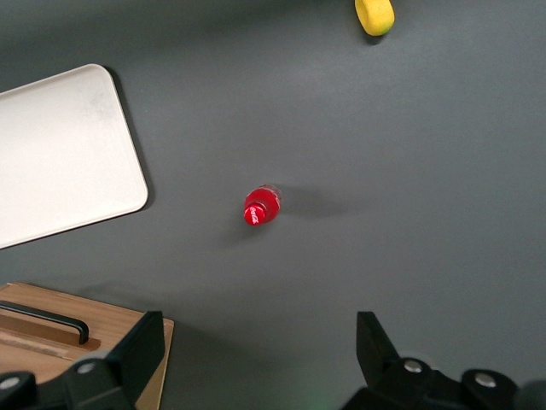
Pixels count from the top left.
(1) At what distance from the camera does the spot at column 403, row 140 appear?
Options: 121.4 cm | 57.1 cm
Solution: 57.1 cm
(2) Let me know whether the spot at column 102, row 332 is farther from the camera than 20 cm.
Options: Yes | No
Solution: Yes
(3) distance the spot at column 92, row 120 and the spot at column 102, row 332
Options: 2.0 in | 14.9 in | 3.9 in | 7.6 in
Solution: 14.9 in
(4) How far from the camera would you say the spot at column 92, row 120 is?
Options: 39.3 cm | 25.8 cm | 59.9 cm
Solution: 59.9 cm
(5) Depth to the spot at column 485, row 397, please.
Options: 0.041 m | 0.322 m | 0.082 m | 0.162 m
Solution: 0.082 m
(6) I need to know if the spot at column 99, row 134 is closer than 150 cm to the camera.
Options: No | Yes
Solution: Yes
